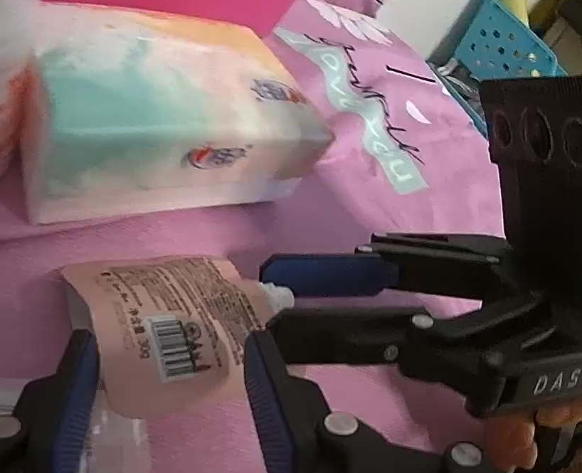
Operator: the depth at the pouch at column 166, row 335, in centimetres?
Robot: 11.9cm.
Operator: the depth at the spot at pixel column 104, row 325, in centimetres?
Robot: 11.0cm.
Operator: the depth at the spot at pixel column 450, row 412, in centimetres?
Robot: 22.6cm.
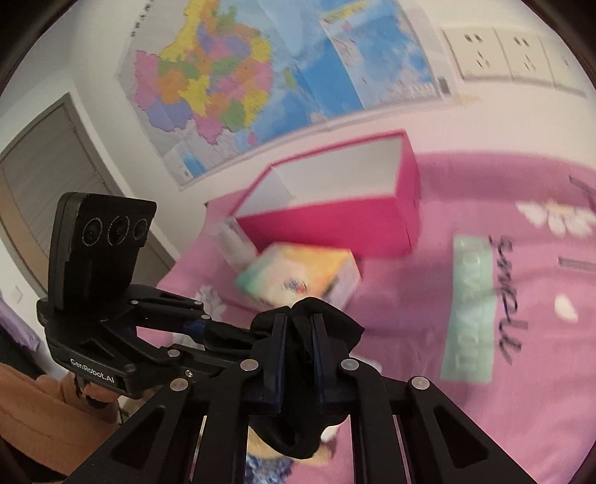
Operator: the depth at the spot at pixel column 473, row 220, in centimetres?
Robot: 22.5cm.
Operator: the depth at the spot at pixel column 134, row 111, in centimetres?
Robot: 55.8cm.
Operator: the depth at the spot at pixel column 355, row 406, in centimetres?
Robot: 6.2cm.
